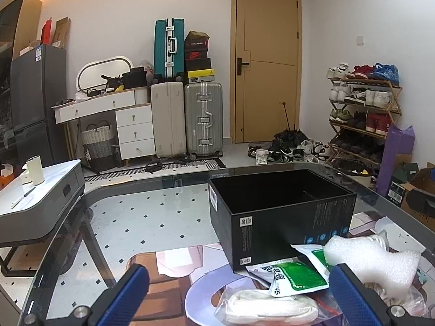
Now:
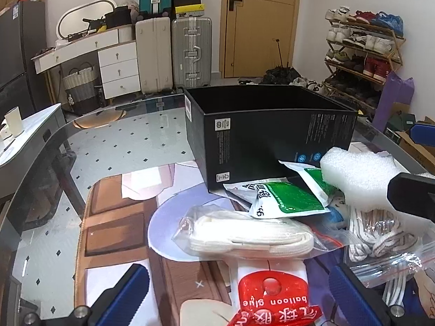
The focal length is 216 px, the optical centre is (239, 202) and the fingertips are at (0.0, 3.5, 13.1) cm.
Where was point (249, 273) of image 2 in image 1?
out of view
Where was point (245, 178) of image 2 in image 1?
[263, 260]
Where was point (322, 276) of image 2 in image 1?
out of view
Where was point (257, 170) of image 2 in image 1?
[273, 253]
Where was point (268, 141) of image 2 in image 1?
[282, 229]
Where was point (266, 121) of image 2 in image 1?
[280, 216]
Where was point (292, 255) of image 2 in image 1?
[301, 322]
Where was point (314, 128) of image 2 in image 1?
[319, 215]
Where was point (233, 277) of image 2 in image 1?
out of view
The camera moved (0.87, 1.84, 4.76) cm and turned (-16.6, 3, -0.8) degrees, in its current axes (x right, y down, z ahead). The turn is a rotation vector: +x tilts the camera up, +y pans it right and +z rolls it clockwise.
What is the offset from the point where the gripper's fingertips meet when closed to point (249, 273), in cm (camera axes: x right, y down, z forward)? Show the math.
Match in image 1: out of view, so can't triangulate
Estimated depth ≈ 12.3 cm
Right of the camera ≈ 0.6 cm
Down from the camera ≈ 4.2 cm
From the fingertips = (right, down, depth) - fingertips = (0.6, 4.2, 12.3) - (0.0, 3.5, 13.1) = (0.6, 0.7, -0.8) cm
Is that point where the fingertips would close? yes
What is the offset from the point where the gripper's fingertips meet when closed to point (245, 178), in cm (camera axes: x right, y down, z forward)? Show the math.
Match in image 1: (263, 260)
Lens distortion: too large to triangulate
Estimated depth ≈ 20.6 cm
Right of the camera = (x - centre x) × depth / focal length = (245 - 239) × 20.6 / 216 = 0.6 cm
Down from the camera = (y - centre y) × depth / focal length = (178 - 202) × 20.6 / 216 = -2.3 cm
From the fingertips = (right, down, depth) - fingertips = (0.6, -2.3, 20.6) - (0.0, 3.5, 13.1) = (0.6, -5.8, 7.5) cm
Is that point where the fingertips would close? no
